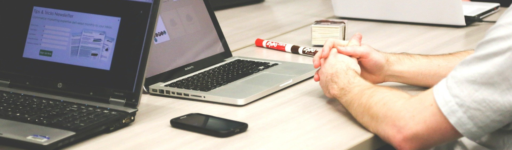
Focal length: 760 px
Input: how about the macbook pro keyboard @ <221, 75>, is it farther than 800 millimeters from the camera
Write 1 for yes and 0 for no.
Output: 1
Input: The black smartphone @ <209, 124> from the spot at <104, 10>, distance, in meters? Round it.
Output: 0.27
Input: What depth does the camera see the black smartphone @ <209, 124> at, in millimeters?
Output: 1125
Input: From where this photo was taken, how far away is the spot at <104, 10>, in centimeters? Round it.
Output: 122
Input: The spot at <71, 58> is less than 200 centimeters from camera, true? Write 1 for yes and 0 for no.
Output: 1
